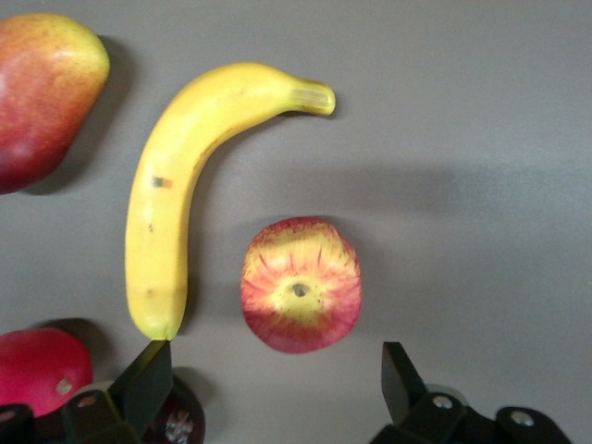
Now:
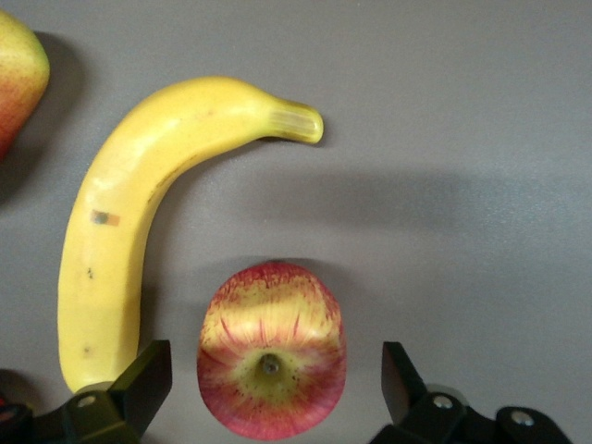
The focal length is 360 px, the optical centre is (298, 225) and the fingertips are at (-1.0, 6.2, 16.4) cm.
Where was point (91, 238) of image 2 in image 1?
[150, 199]
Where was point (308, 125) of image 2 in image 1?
[322, 98]
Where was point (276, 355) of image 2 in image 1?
[304, 283]
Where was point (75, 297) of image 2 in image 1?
[139, 248]
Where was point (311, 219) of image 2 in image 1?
[328, 182]
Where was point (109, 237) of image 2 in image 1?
[164, 198]
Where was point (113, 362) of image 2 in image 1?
[170, 302]
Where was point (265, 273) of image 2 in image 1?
[292, 224]
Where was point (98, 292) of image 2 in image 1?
[157, 243]
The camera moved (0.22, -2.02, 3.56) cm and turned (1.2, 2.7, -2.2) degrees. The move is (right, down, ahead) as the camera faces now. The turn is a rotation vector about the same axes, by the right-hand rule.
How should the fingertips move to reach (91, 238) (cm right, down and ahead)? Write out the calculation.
Match in image 1: (150, 199)
Lens distortion: small
Corrected for the turn = (150, 199) rotated by (-1.2, -2.7, 2.2) degrees = (131, 200)
Shift in x = 131 − 91 = 40 px
Pixels from centre = 131 − 298 = -167 px
Depth = (focal length × move right − pixels from centre × move ahead) ÷ shift = (360 × 0.22 − (-167) × 3.56) ÷ 40 = (79.2 − (-594.52)) ÷ 40 = 673.72 ÷ 40 = 16.8 cm
Right of the camera ≈ -9.8 cm
Down from the camera ≈ 0.6 cm
From the fingertips = (right, down, depth) − fingertips = (-9.8, 0.6, 16.8) − (-1.0, 6.2, 16.4) = (-8.8, -5.6, 0.4) cm
Would the fingertips close on that exact spot? no
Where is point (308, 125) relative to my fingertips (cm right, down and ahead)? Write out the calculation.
Match in image 1: (322, 98)
Lens distortion: small
Corrected for the turn = (322, 98) rotated by (-1.2, -2.7, 2.2) degrees = (310, 107)
Shift in y = 107 − 125 = -18 px
Pixels from centre = 107 − 225 = -118 px
Depth = (focal length × move down − pixels from centre × move ahead) ÷ shift = (360 × (-2.02) − (-118) × 3.56) ÷ (-18) = (-727.2 − (-420.08)) ÷ (-18) = -307.12 ÷ (-18) = 17.1 cm
Right of the camera = (x − centre x) × depth ÷ focal length = (308 − 298) × 17.1 ÷ 360 = 0.5 cm
Down from the camera = (y − centre y) × depth ÷ focal length = (125 − 225) × 17.1 ÷ 360 = -4.8 cm
From the fingertips = (right, down, depth) − fingertips = (0.5, -4.8, 17.1) − (-1.0, 6.2, 16.4) = (1.5, -11.0, 0.7) cm
Would the fingertips close on that exact spot? no
